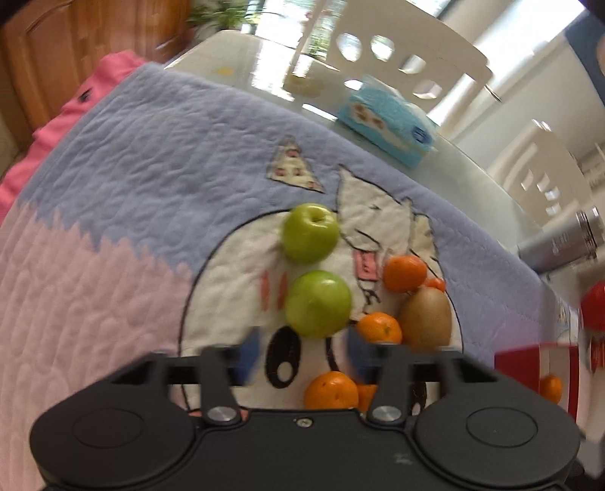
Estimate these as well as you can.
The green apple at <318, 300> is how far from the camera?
Roughly 181mm.

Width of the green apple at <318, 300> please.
Best guess: 44mm.

